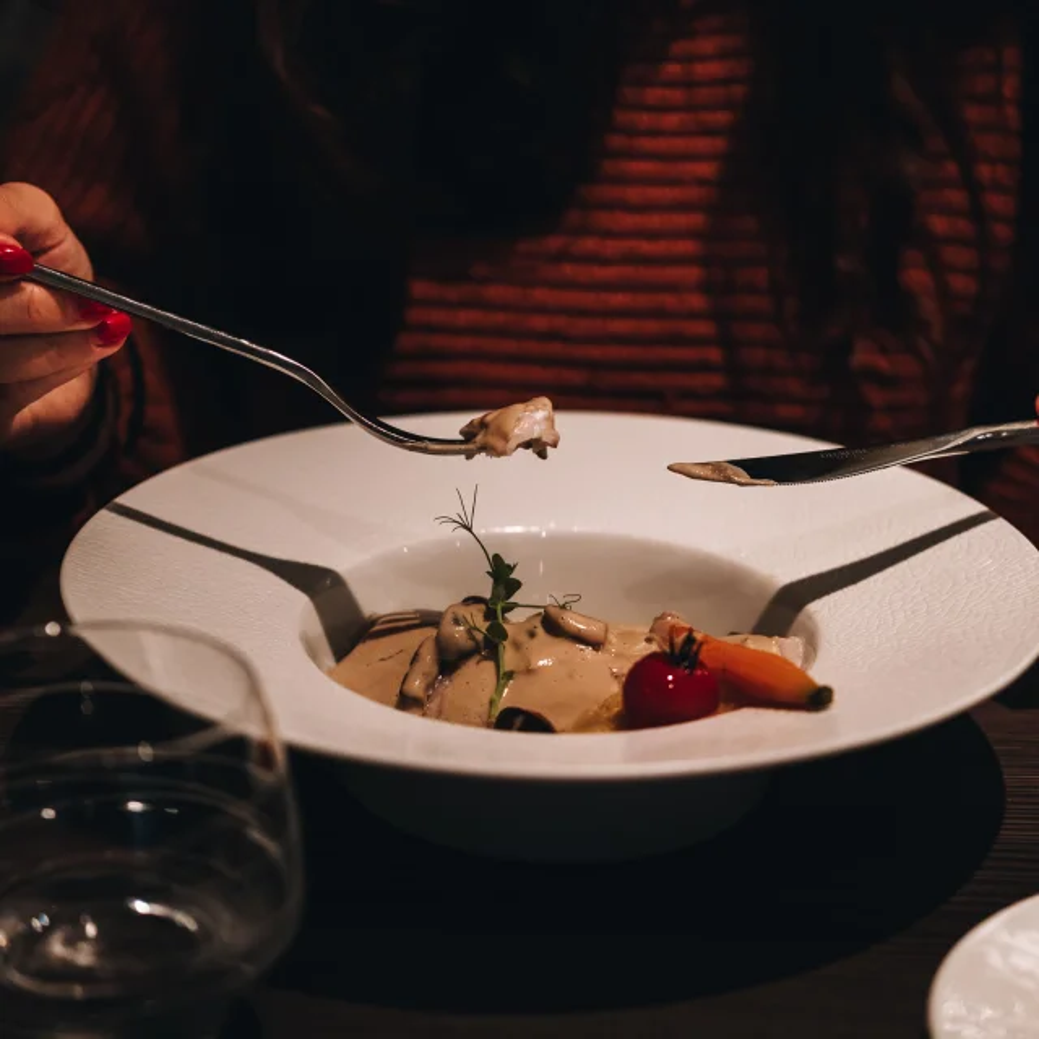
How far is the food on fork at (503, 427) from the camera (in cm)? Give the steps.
Opposite edges: (459, 434), (553, 408)
True size across the line of sight ≈ 3.4 cm
Apparent size = √((553 − 459)² + (434 − 408)²) = 98 px
Focal length ≈ 1940 px
Depth = focal length × true size / apparent size = 1940 × 3.4 / 98 = 67.3 cm
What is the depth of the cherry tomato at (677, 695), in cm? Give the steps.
Opposite edges: (622, 690), (720, 690)
True size across the line of sight ≈ 3.0 cm
Apparent size = 720 − 622 = 98 px
Depth = focal length × true size / apparent size = 1940 × 3.0 / 98 = 59.4 cm
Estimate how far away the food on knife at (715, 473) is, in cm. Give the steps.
Opposite edges: (667, 467), (773, 481)
True size across the line of sight ≈ 3.8 cm
Apparent size = √((773 − 667)² + (481 − 467)²) = 107 px
Depth = focal length × true size / apparent size = 1940 × 3.8 / 107 = 68.9 cm
